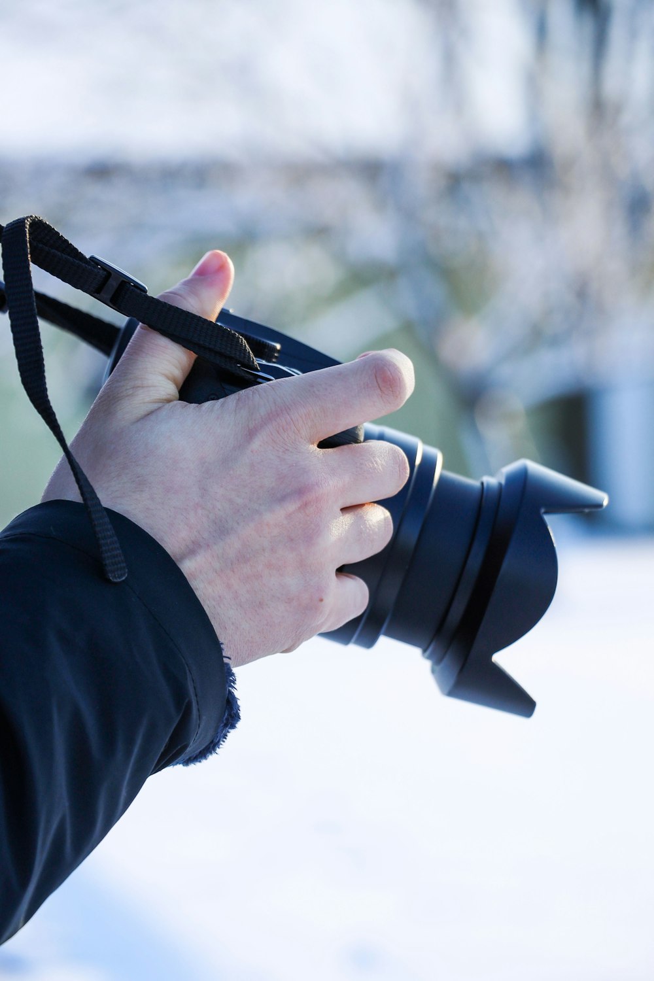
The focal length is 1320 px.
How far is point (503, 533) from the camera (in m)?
0.461
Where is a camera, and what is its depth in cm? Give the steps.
Pixel: (433, 541)
Edge pixels: (127, 322), (532, 698)
Apparent size = sqrt((532 - 127)^2 + (698 - 322)^2) = 553 px
Real size: about 19.5 cm
Depth = focal length * real size / apparent size = 1320 * 19.5 / 553 = 46.5 cm
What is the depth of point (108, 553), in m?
0.355
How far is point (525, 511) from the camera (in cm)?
46.1
